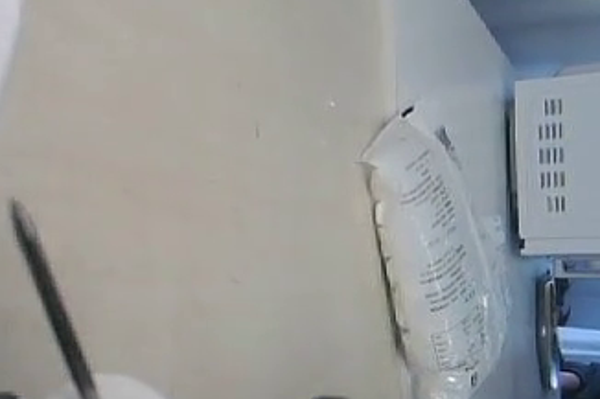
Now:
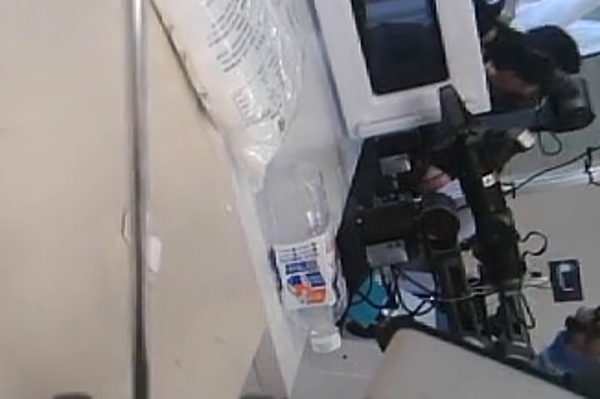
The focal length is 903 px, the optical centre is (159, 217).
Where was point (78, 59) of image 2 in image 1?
[307, 252]
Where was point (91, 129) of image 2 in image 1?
[303, 314]
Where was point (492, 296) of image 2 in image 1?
out of view
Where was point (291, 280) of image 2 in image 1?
out of view
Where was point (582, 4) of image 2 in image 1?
out of view
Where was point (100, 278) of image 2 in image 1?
out of view
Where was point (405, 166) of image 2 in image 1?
out of view
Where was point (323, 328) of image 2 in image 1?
out of view
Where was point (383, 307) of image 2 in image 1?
out of view
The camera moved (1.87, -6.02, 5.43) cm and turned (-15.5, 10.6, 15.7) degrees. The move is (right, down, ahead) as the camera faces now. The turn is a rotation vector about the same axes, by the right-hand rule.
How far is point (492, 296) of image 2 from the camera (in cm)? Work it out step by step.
Match in image 1: out of view, so can't triangulate
Depth by eye ≈ 153.0 cm
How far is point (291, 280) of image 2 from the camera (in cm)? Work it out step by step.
Match in image 1: out of view, so can't triangulate
Depth by eye ≈ 90.4 cm
